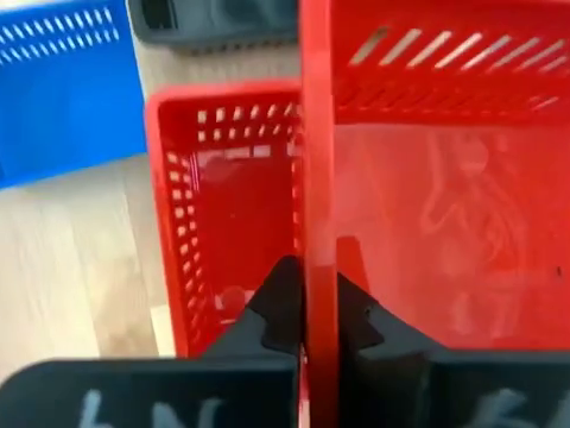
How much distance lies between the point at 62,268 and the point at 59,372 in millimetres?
330

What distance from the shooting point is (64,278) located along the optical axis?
31.5cm

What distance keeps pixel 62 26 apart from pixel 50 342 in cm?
25.3

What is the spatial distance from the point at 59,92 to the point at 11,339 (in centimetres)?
21.0

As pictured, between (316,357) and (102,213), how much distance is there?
0.301m

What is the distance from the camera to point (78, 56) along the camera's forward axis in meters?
0.314

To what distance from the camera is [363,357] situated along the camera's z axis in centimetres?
5.9

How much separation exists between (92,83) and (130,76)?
32 mm

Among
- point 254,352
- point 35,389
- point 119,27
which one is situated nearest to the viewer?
point 35,389

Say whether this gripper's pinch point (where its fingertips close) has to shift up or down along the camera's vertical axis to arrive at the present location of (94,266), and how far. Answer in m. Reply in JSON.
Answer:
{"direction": "down", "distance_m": 0.027}

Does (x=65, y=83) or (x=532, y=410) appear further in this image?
(x=65, y=83)

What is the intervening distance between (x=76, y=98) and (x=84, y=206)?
3.61 inches

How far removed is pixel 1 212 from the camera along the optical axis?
304 millimetres

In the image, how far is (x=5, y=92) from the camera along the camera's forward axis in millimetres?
298

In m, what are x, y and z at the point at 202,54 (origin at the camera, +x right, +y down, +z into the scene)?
(-0.044, -0.084, 0.200)

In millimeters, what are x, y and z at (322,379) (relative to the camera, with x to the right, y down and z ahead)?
(7, 31, 72)

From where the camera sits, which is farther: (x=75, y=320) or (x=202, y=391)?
(x=75, y=320)

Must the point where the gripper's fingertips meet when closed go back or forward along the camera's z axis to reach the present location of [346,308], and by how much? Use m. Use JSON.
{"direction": "back", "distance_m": 0.034}

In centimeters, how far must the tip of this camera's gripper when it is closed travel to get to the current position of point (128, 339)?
27.4

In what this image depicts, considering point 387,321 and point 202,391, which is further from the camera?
point 387,321

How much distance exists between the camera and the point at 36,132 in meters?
0.306

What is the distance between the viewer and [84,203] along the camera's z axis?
32.0cm

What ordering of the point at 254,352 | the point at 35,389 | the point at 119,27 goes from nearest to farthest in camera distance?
the point at 35,389 → the point at 254,352 → the point at 119,27

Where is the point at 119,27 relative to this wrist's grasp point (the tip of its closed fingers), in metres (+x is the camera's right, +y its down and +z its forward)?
(-0.137, -0.168, 0.190)

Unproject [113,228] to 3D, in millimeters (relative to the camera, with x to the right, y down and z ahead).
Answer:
(-149, 13, 325)

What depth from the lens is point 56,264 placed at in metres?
0.314

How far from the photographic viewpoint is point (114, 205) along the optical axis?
1.067ft
